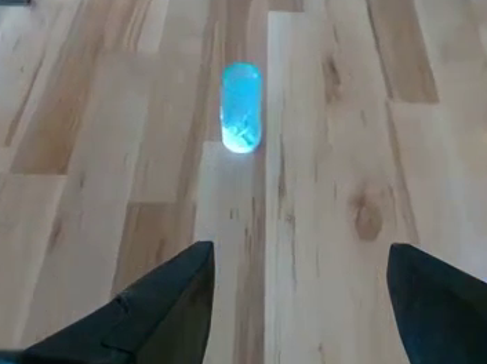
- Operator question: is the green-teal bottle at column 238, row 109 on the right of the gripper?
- No
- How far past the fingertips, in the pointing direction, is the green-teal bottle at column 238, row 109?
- 7.0 in
